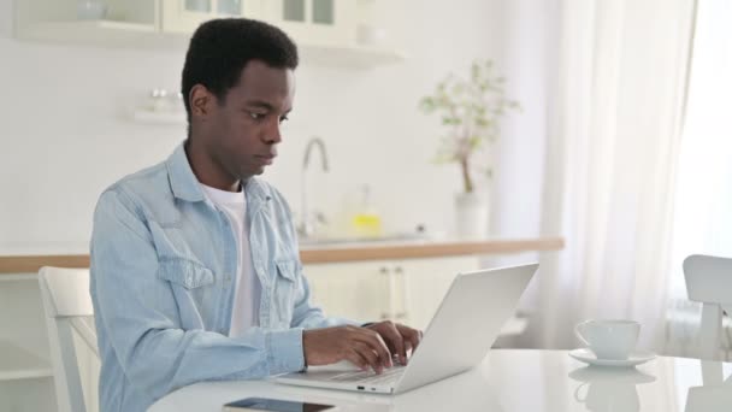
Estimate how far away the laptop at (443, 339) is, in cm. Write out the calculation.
Edge pixels: (318, 387), (537, 263)
Real span ≈ 33.5 cm
Span in the image = √((537 − 318)² + (387 − 263)²) = 252 px
Focal length ≈ 1030 px
Depth = focal length × real span ÷ span in the image = 1030 × 33.5 ÷ 252 = 136.9 cm
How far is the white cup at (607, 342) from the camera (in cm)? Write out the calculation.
Edge pixels: (575, 332), (640, 332)
Real span ≈ 9.7 cm
Span in the image = 640 − 575 = 65 px
Depth = focal length × real span ÷ span in the image = 1030 × 9.7 ÷ 65 = 153.7 cm
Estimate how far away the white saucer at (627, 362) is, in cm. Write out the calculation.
Edge pixels: (569, 352), (653, 359)
Real span ≈ 12.8 cm
Span in the image = √((653 − 569)² + (359 − 352)²) = 84 px
Depth = focal length × real span ÷ span in the image = 1030 × 12.8 ÷ 84 = 157.0 cm
